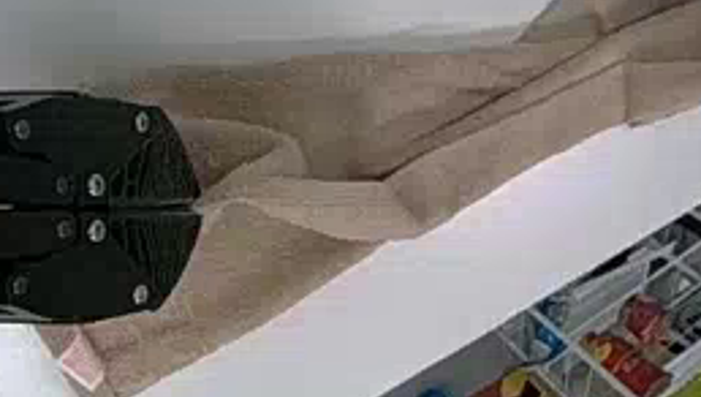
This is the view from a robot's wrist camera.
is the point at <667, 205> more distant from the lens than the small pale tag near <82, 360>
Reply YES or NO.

YES

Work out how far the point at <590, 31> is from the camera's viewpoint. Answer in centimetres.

38.8 cm, roughly.

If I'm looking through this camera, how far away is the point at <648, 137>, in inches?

Its depth is about 19.6 in.

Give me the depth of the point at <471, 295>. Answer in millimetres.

It's 481 mm away.

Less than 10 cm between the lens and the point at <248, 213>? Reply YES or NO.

NO

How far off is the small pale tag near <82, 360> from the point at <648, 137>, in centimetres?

I'd say 46.0 cm.

